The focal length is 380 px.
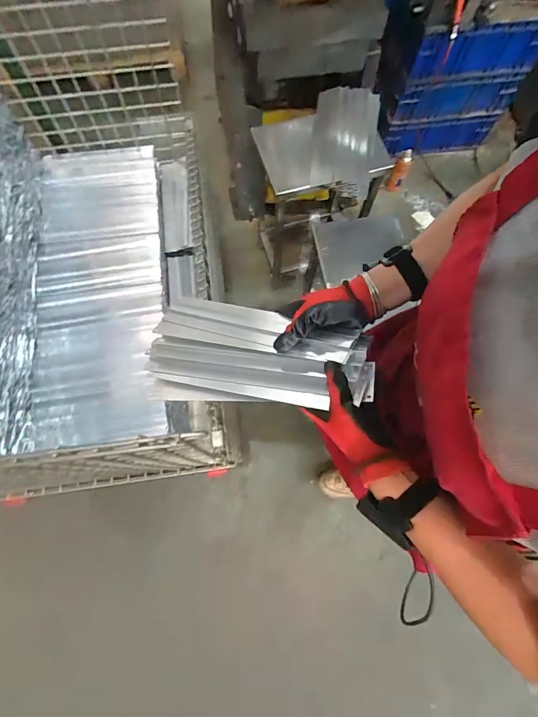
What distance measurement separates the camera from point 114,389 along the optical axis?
3.100 feet

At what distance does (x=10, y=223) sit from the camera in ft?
3.125

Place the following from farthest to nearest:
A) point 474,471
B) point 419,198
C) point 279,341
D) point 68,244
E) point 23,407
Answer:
1. point 419,198
2. point 68,244
3. point 23,407
4. point 279,341
5. point 474,471

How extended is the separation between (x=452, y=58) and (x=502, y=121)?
1.473 ft

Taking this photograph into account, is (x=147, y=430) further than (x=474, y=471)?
Yes

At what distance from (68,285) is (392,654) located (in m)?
1.443

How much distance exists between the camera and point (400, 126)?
1.453 metres

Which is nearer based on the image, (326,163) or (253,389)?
(253,389)

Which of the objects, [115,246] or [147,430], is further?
[115,246]

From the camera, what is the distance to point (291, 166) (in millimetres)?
1232

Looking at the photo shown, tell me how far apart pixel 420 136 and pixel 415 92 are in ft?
0.706

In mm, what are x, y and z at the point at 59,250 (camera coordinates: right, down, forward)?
(-592, -306, 1083)

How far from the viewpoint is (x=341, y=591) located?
4.082 feet

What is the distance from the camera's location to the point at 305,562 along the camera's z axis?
1268 millimetres

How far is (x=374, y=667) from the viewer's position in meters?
1.157

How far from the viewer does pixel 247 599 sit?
3.968 ft

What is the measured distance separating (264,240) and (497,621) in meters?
1.351

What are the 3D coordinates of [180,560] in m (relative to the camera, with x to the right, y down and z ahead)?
(-0.280, 0.642, 1.219)

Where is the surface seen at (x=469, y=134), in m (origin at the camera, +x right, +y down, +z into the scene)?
(0.802, -0.894, 1.532)

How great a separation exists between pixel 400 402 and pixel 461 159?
64.42 inches

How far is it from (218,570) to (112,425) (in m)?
0.642

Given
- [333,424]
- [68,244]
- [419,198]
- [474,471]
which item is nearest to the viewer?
[474,471]

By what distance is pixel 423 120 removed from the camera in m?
1.448
